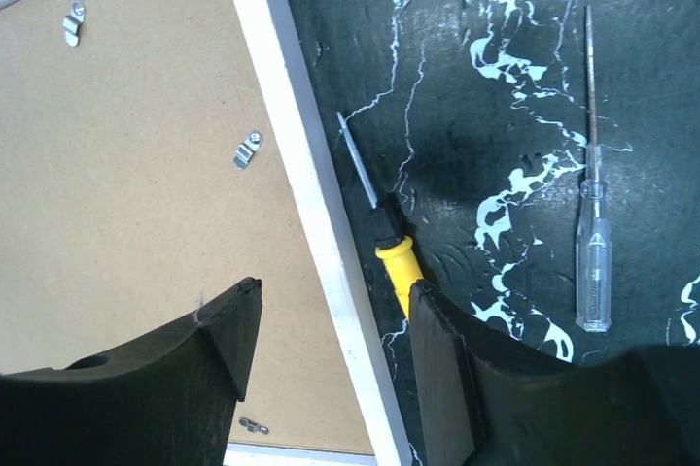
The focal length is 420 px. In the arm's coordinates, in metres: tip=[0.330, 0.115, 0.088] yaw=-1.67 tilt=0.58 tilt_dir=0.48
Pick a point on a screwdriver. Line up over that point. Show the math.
Screwdriver: at (592, 319)
Where the gripper would land: (385, 219)
Error right in the picture ≈ 0.101 m
Error up in the picture ≈ -0.035 m
Picture right, in the arm's axes = (cos(yaw), sin(yaw)) = (cos(-1.67), sin(-1.67)) = (-0.099, -0.995)
Picture up, in the arm's axes = (-sin(yaw), cos(yaw)) = (0.995, -0.099)
Move = error right × picture right + error up × picture up = 0.101 × (-0.099, -0.995) + (-0.035) × (0.995, -0.099) = (-0.045, -0.097) m
New position = tip + move = (0.330, 0.115) + (-0.045, -0.097) = (0.285, 0.018) m
Distance to move = √((-0.045)² + (-0.097)²) = 0.107 m
Lined up before moving (within 0.02 m)? 0.107 ≥ 0.02, so no
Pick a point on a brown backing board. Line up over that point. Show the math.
Brown backing board: at (109, 222)
Where the gripper would land: (385, 219)
Error right in the picture ≈ -0.172 m
Error up in the picture ≈ -0.019 m
Picture right, in the arm's axes = (cos(yaw), sin(yaw)) = (cos(-1.67), sin(-1.67)) = (-0.099, -0.995)
Picture up, in the arm's axes = (-sin(yaw), cos(yaw)) = (0.995, -0.099)
Move = error right × picture right + error up × picture up = -0.172 × (-0.099, -0.995) + (-0.019) × (0.995, -0.099) = (-0.002, 0.173) m
New position = tip + move = (0.330, 0.115) + (-0.002, 0.173) = (0.328, 0.288) m
Distance to move = √((-0.002)² + 0.173²) = 0.173 m
Lined up before moving (within 0.02 m)? 0.173 ≥ 0.02, so no
